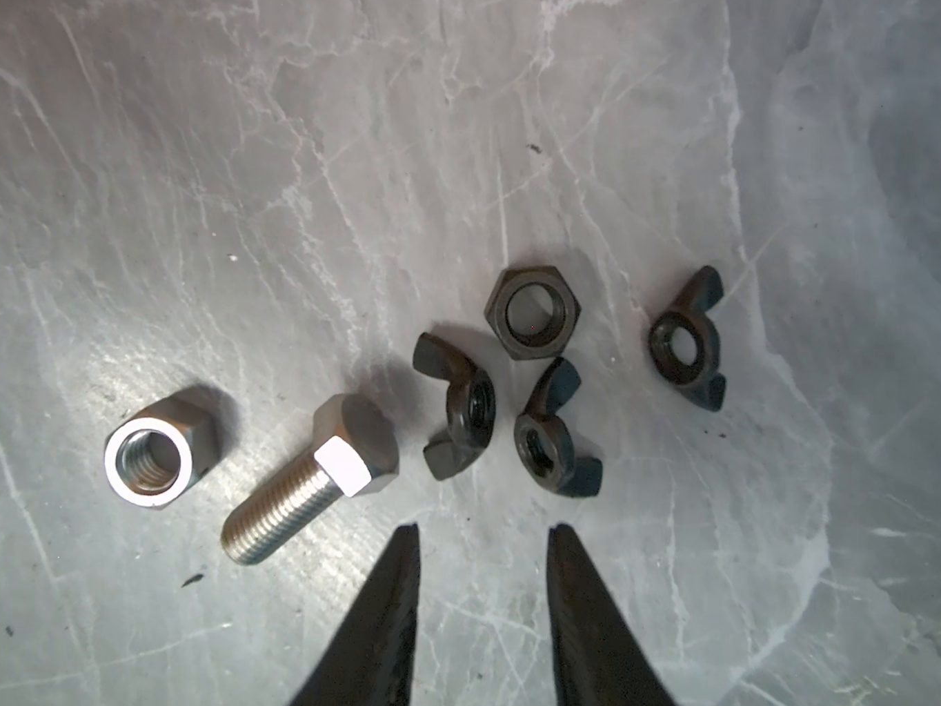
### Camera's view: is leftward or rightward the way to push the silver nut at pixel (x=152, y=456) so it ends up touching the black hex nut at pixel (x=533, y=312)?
Rightward

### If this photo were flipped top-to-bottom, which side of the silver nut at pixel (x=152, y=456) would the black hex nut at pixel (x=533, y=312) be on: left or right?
Right

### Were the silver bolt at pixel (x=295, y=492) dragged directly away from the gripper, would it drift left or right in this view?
Left

